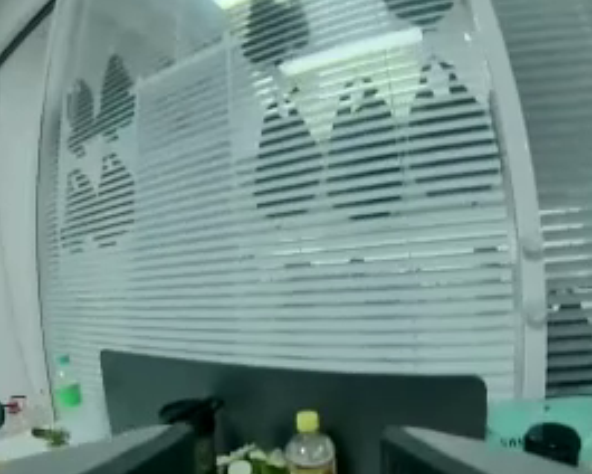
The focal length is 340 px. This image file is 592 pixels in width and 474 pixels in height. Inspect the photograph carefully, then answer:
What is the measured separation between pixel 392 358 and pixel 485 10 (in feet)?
1.85

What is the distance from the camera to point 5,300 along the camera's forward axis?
52.66 inches

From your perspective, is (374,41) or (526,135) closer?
(526,135)

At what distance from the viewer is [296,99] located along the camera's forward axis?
60.6 centimetres

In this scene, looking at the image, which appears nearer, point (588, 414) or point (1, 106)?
point (588, 414)

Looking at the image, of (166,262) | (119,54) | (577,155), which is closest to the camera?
(577,155)

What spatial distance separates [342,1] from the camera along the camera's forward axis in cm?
57.3

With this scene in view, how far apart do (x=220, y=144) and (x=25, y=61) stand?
1279 mm

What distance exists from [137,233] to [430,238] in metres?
0.64

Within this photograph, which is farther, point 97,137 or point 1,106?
point 1,106

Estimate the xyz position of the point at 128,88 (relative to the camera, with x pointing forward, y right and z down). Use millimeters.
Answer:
(809, -445, -400)

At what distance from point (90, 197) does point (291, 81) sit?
0.64 metres

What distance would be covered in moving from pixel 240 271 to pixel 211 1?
2.093 feet

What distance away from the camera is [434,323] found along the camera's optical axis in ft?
1.56

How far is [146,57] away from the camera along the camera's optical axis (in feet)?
2.56

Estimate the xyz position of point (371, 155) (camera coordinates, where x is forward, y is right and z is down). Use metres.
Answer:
(0.539, 0.124, -0.134)

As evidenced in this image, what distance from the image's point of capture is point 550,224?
40.2 centimetres

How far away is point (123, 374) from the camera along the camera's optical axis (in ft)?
2.14

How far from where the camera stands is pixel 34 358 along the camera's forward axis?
49.44 inches

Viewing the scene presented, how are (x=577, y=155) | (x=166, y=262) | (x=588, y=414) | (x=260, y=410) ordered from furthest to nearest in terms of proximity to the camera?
(x=166, y=262), (x=260, y=410), (x=577, y=155), (x=588, y=414)

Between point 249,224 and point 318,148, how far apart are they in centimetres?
19.0

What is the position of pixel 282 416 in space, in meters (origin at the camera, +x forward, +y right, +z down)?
(0.494, -0.021, 0.286)

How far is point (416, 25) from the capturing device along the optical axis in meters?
0.51
